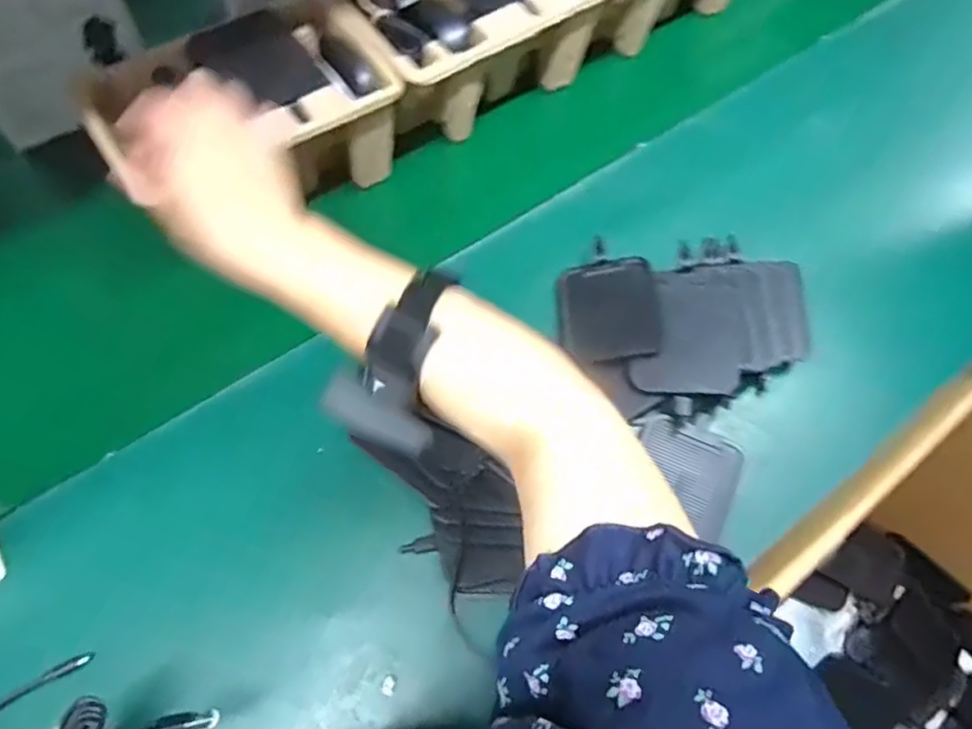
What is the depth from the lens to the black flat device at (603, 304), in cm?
53.1
